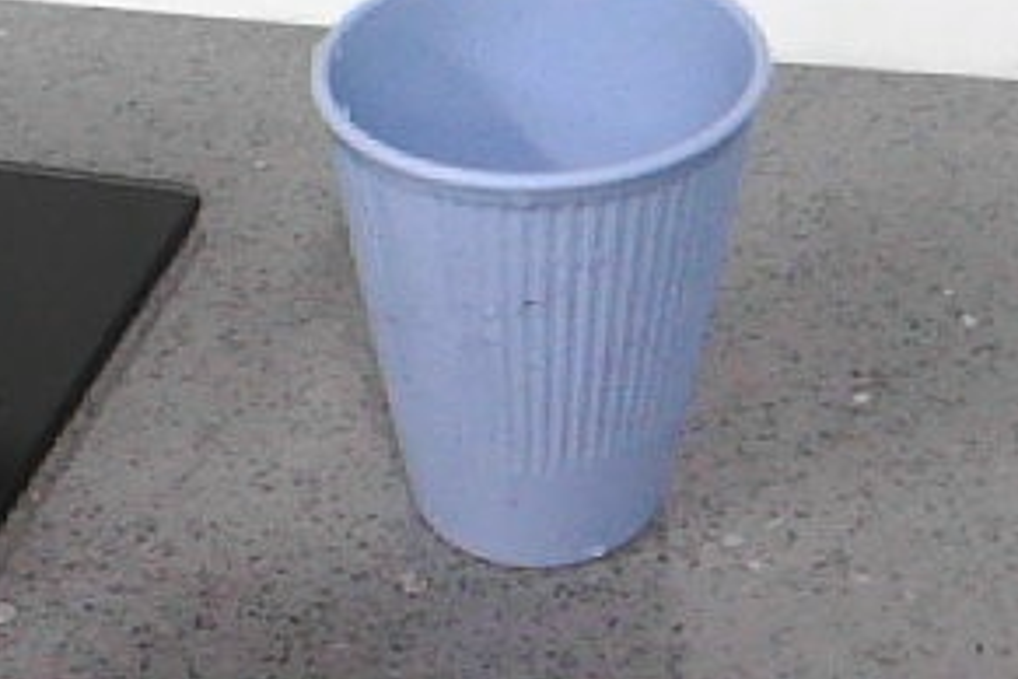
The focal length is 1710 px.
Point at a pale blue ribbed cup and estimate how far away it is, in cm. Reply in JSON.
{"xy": [540, 110], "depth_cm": 35.6}
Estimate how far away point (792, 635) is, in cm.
34.4
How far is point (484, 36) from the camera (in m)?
0.347
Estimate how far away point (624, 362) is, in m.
0.316
